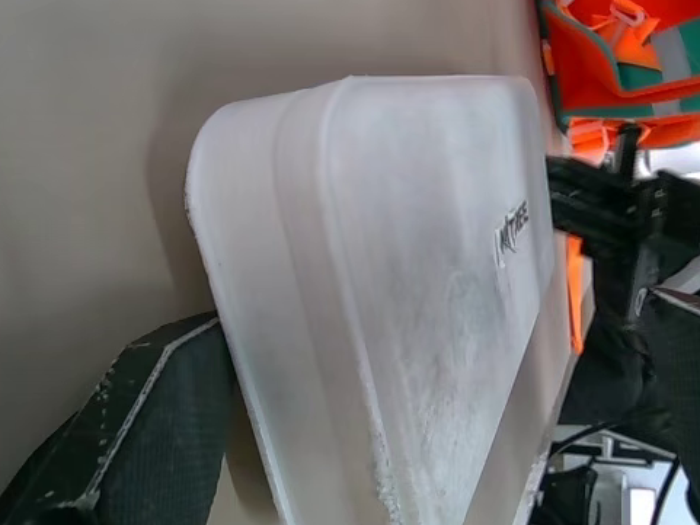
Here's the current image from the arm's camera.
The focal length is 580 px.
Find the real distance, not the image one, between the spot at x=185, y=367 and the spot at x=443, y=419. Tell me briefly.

Somewhere around 49 millimeters.

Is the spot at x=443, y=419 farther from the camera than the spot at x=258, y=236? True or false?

True.

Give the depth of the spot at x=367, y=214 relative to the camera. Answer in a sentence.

I'd say 84 millimeters.

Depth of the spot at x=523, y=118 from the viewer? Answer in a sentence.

It's 180 millimeters away.

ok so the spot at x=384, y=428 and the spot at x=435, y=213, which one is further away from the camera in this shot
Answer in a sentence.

The spot at x=435, y=213 lies farther out.

